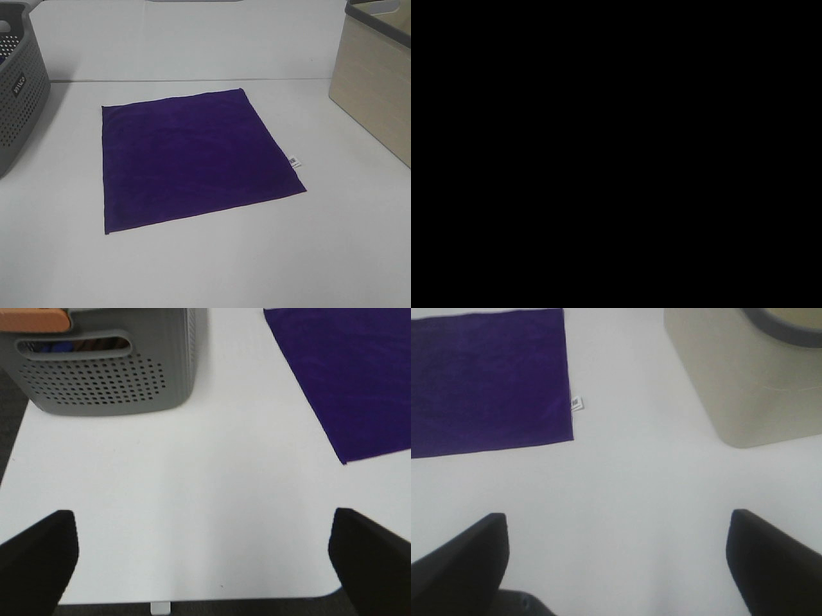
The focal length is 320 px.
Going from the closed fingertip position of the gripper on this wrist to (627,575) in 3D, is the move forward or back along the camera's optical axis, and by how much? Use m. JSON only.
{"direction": "forward", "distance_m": 0.231}

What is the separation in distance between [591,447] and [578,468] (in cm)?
3.6

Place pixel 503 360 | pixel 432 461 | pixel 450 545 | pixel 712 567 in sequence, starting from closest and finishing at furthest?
pixel 450 545, pixel 712 567, pixel 432 461, pixel 503 360

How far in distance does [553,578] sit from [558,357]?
1.116 ft

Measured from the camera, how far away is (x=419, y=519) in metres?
0.389

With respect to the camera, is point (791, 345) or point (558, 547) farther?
point (558, 547)

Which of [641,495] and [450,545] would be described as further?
[641,495]

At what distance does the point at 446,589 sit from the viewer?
7.9cm

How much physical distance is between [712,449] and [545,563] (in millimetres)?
254

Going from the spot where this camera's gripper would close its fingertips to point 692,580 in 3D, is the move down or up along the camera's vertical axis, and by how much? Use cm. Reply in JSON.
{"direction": "down", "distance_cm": 10.8}

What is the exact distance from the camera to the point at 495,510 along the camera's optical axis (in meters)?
0.393

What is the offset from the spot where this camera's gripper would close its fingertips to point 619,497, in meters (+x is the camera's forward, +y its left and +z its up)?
(0.278, -0.004, -0.027)

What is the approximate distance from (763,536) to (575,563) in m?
0.295

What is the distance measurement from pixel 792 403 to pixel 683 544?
0.196m

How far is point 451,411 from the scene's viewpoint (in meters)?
0.467

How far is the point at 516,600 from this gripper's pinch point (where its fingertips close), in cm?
26.3

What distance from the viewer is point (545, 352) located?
531 millimetres

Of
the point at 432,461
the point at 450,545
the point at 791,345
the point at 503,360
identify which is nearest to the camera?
the point at 450,545

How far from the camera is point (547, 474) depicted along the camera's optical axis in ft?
1.370

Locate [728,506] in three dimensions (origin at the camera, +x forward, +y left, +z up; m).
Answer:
(0.390, -0.135, -0.067)

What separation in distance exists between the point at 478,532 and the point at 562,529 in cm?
28.8

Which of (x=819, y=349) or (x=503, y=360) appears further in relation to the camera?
(x=503, y=360)

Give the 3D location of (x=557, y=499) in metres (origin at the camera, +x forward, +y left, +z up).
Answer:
(0.399, 0.073, -0.060)

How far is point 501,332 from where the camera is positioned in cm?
55.3

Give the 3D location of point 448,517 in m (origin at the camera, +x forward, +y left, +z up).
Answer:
(0.390, 0.202, -0.081)

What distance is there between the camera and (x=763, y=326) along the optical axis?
276 mm

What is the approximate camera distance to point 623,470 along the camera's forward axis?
418 millimetres
